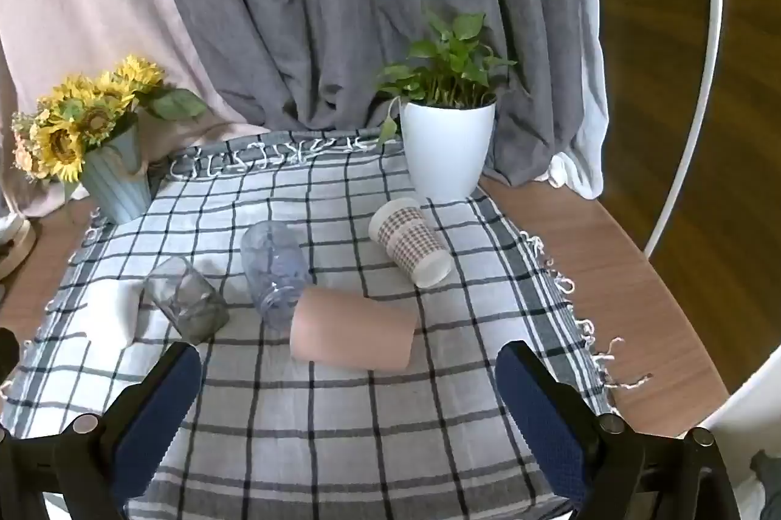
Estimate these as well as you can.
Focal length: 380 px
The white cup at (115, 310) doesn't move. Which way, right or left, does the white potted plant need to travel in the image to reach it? left
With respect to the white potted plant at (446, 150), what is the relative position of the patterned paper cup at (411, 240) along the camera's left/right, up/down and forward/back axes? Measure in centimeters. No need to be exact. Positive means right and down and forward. [-6, 12, -8]
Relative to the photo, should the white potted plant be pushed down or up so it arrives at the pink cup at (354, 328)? down
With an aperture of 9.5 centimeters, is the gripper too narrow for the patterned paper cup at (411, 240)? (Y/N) N
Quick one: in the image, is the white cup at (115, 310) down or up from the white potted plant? down
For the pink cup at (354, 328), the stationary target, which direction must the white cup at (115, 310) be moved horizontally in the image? right
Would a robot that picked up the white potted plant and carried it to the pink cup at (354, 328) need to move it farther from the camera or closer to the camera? closer
